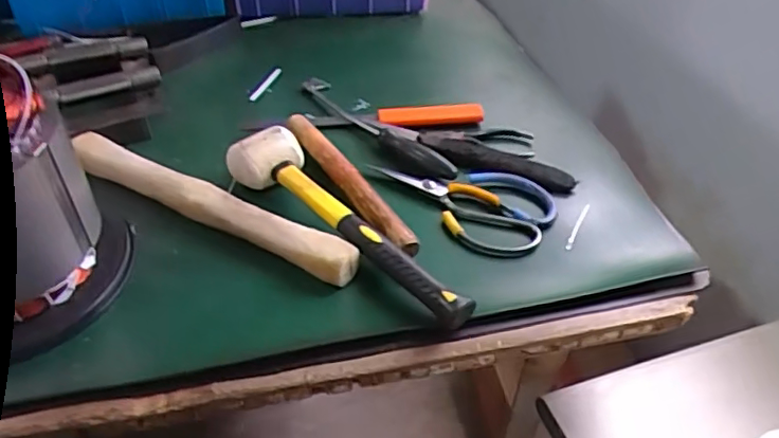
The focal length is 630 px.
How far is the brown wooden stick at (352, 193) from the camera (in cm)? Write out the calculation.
Endpoints: (290, 115), (415, 256)
True span ~ 18.7 cm
Span in the image = sqrt((415 - 290)**2 + (256 - 115)**2) = 188 px
Distance = focal length * true span / span in the image = 630 * 18.7 / 188 = 62.7 cm
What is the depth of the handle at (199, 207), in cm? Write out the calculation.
Endpoints: (72, 139), (356, 270)
True span ~ 29.1 cm
Span in the image = sqrt((356 - 72)**2 + (270 - 139)**2) = 313 px
Distance = focal length * true span / span in the image = 630 * 29.1 / 313 = 58.6 cm
